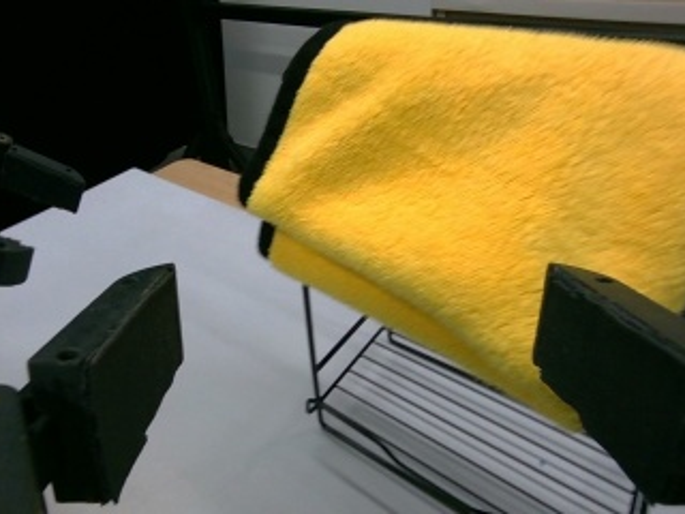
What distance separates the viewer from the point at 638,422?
7.6 centimetres

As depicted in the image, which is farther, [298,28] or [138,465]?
[298,28]

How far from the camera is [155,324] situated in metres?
0.08

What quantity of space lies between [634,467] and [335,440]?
0.974 ft

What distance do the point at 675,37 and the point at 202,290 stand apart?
3.007 feet

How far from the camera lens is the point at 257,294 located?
48.1 cm

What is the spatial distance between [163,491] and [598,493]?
29.4 centimetres

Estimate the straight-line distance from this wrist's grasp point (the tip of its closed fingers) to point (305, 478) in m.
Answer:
0.26

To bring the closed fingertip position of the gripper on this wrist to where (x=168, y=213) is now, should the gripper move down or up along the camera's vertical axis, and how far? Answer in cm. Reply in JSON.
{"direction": "up", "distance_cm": 6.6}

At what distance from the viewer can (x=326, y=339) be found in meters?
0.43

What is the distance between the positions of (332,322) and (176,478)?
0.621ft

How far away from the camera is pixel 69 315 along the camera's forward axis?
462 millimetres

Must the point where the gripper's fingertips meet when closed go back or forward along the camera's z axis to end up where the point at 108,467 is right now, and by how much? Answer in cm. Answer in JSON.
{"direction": "back", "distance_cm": 4.7}

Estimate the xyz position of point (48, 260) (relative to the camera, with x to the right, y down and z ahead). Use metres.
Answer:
(-0.355, 0.004, 0.538)

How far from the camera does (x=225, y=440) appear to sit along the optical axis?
0.35 metres

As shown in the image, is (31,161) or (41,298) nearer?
(31,161)

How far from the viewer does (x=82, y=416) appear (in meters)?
0.06

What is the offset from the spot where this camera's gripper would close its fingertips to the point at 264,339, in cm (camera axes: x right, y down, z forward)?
(-7.6, 7.1, 31.9)

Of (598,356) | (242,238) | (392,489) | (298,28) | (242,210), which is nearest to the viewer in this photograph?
(598,356)

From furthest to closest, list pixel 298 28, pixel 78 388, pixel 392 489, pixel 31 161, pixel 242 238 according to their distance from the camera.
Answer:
1. pixel 298 28
2. pixel 242 238
3. pixel 392 489
4. pixel 31 161
5. pixel 78 388

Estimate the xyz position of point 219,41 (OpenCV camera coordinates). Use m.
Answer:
(-0.448, -0.783, 1.662)

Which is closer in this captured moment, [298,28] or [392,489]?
[392,489]

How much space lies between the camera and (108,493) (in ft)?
0.22

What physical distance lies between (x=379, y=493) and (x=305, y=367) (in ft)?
0.41

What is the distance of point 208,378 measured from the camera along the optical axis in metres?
0.40

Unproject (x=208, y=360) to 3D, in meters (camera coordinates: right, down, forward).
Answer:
(-0.120, 0.093, 0.411)

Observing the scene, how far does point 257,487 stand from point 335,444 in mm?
63
